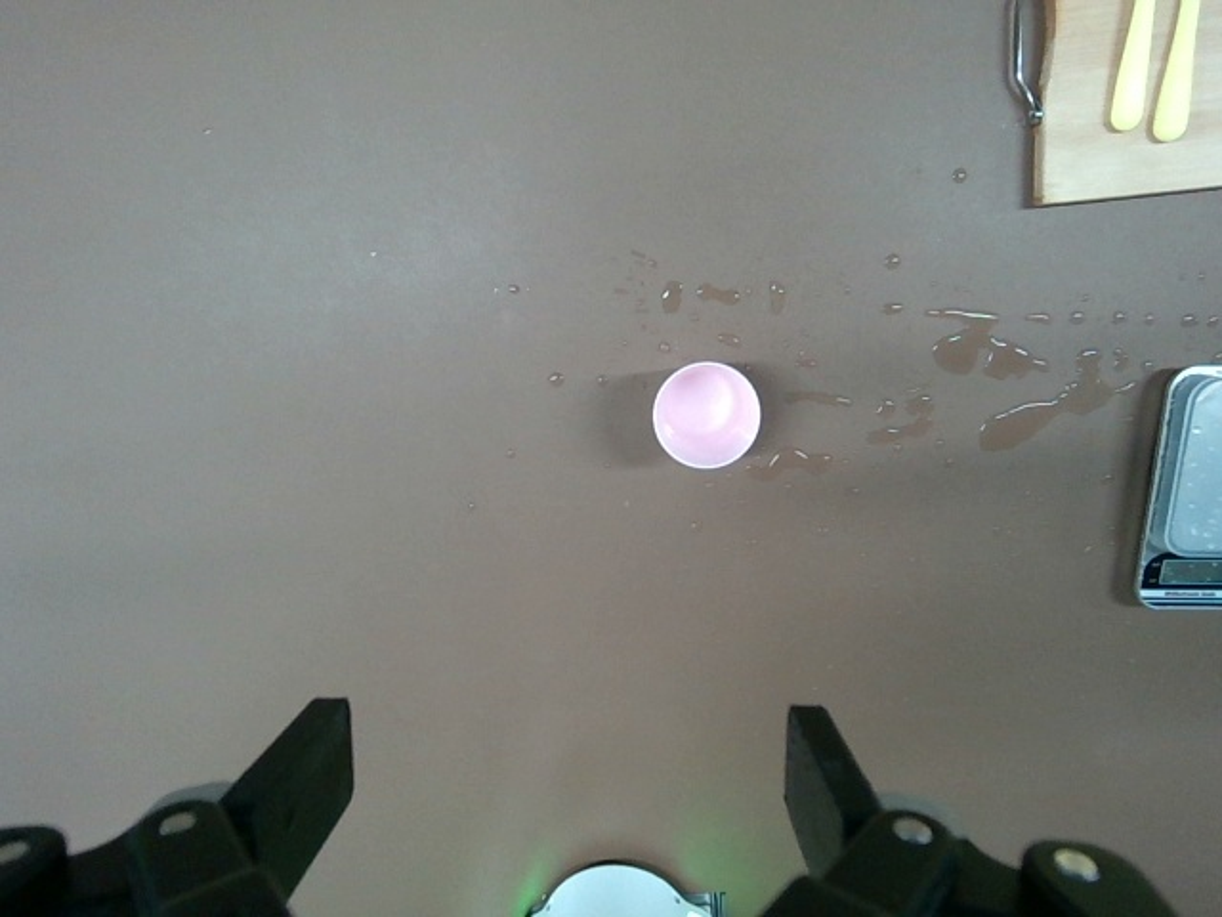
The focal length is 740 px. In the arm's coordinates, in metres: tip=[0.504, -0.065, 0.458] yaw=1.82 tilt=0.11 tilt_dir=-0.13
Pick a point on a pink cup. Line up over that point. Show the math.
Pink cup: pixel (707, 409)
Going straight down, the gripper lands at: (627, 435)
Gap right in the image ≈ 0.063 m
Gap up in the image ≈ 0.026 m
Image right, in the arm's axes = (cos(yaw), sin(yaw)) = (cos(1.82), sin(1.82)) = (-0.247, 0.969)
Image up, in the arm's axes = (-sin(yaw), cos(yaw)) = (-0.969, -0.247)
Move = gap right * image right + gap up * image up = 0.063 * (-0.247, 0.969) + 0.026 * (-0.969, -0.247) = (-0.041, 0.055) m
Goal = tip + move = (0.504, -0.065) + (-0.041, 0.055) = (0.463, -0.010) m
Distance to move = sqrt((-0.041)^2 + 0.055^2) = 0.069 m
Lined up before the move (within 0.02 m)? 0.069 >= 0.02, so no
